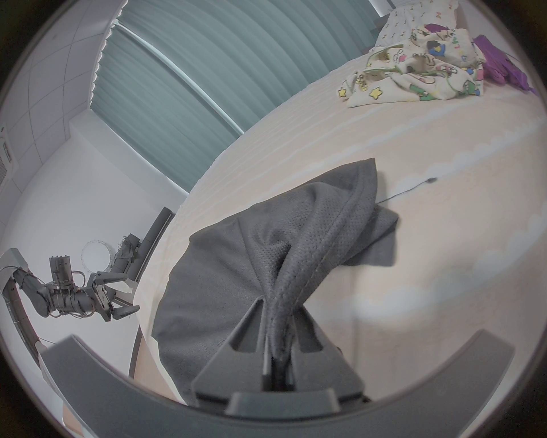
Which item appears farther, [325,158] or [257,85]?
[257,85]

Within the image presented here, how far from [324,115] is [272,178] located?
192 millimetres

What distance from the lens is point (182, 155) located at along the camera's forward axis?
177.9 cm

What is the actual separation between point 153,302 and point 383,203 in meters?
0.52

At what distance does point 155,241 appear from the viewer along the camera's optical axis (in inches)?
70.54

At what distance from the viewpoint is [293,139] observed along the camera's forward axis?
0.28 m

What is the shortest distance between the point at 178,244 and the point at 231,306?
0.40 metres

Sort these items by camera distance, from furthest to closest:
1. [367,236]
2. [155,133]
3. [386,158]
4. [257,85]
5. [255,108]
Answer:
[155,133]
[255,108]
[257,85]
[386,158]
[367,236]

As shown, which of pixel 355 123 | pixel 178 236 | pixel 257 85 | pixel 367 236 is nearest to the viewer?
pixel 367 236

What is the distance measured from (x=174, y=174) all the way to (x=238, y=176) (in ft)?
7.67

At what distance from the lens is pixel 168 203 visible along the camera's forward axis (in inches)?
81.80

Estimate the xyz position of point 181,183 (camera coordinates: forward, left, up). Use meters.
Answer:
(2.217, 1.546, 0.612)

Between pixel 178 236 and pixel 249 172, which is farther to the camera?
pixel 178 236

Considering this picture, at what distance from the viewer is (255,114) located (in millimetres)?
1313

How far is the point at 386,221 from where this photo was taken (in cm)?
7.8

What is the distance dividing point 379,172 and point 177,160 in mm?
2441

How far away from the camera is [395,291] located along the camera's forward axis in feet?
0.20

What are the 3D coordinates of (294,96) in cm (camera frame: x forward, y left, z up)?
(80.2, -14.5, 81.6)

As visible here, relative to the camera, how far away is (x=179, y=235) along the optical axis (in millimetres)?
477

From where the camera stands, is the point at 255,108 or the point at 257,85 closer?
the point at 257,85

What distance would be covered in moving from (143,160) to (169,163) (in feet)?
1.70

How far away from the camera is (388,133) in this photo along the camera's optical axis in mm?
123

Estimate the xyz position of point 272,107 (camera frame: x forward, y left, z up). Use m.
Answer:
(1.238, 0.001, 1.094)
